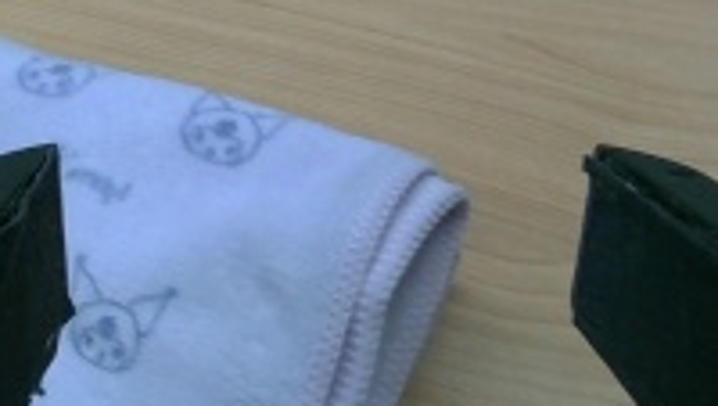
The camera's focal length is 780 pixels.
Compared with point (235, 332), is point (651, 23) closer to the camera? Yes or no? no
Tell me the distance from the viewpoint to point (296, 274). Use centimeters. Number only. 17.0
I'm trying to figure out if point (120, 404) or point (73, 70) is closer to the camera. Which? point (120, 404)
What's the distance from my viewpoint to point (450, 371)? Use centimeters. Number only. 20.3
Point (23, 163): less than 20 cm from camera? Yes or no? yes
